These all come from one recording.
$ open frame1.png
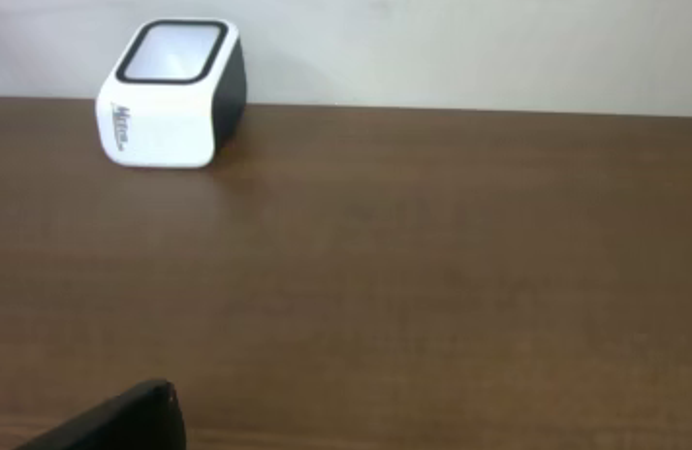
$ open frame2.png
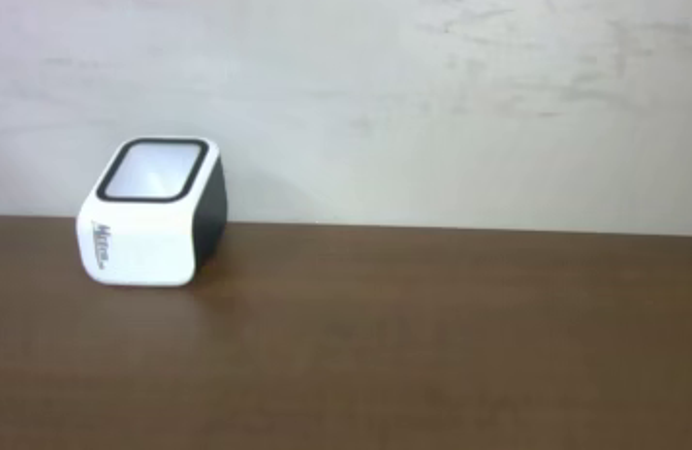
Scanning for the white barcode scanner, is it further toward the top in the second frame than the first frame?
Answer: no
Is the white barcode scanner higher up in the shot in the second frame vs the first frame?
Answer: no
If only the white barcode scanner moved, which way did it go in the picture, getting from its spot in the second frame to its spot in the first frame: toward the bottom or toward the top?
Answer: toward the top
